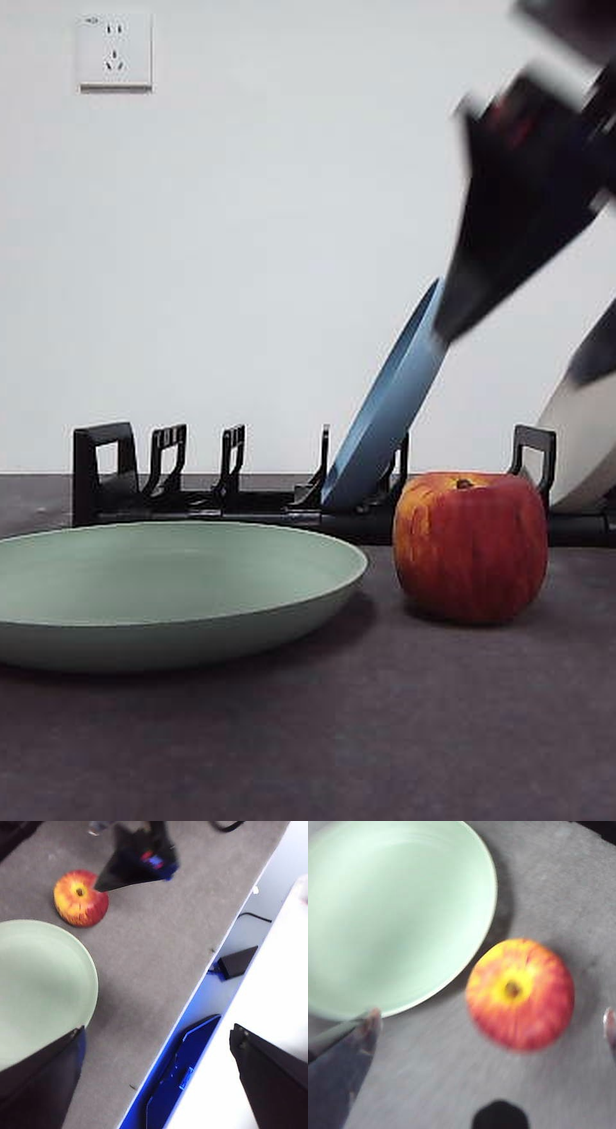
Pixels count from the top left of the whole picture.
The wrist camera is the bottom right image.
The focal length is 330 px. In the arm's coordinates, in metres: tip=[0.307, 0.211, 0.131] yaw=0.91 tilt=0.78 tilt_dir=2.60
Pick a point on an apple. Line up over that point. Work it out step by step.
Apple: at (519, 994)
Spot straight below the gripper: (506, 1040)
Error right in the picture ≈ 0.009 m
Error up in the picture ≈ 0.026 m
Picture right, in the arm's axes = (cos(yaw), sin(yaw)) = (cos(0.91), sin(0.91)) = (0.614, 0.790)
Picture up, in the arm's axes = (-sin(yaw), cos(yaw)) = (-0.790, 0.614)
Move = error right × picture right + error up × picture up = 0.009 × (0.614, 0.790) + 0.026 × (-0.790, 0.614) = (-0.015, 0.023) m
Goal = tip + move = (0.307, 0.211) + (-0.015, 0.023) = (0.292, 0.234) m
Distance to move = √((-0.015)² + 0.023²) = 0.027 m
Already lined up (within 0.02 m)? 0.027 ≥ 0.02, so no
